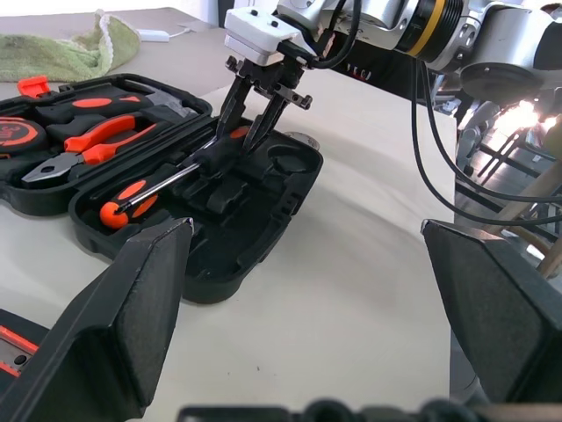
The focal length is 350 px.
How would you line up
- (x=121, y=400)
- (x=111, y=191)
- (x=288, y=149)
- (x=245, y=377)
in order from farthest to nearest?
(x=288, y=149), (x=111, y=191), (x=245, y=377), (x=121, y=400)

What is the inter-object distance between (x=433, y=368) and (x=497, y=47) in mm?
246

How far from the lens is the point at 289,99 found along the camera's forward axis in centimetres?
29.0

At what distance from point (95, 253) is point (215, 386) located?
0.118 meters

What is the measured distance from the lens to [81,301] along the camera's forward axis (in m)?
0.063

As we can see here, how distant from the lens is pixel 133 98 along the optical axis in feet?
1.173

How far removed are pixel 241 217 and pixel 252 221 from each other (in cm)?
1.0

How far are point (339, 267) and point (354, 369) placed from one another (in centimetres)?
8.4

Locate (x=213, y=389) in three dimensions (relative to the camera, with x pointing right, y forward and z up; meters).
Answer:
(-0.035, 0.184, -0.094)

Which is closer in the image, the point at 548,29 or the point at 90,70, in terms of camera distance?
the point at 548,29

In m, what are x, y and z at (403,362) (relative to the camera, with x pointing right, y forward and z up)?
(0.080, 0.224, -0.097)

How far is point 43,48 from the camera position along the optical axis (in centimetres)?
38.0

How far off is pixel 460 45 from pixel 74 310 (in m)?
0.322

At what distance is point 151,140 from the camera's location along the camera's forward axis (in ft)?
1.000

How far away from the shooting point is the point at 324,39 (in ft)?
0.885

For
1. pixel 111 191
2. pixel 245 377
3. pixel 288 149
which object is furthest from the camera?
pixel 288 149

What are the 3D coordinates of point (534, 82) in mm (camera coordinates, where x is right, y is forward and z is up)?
(204, 275, 106)

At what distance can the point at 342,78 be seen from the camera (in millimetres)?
685

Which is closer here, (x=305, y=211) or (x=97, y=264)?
(x=97, y=264)

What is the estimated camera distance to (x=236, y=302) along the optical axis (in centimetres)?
23.0

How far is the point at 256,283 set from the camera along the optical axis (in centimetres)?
24.6

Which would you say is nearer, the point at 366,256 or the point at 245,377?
the point at 245,377

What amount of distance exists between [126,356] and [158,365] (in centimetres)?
1.6
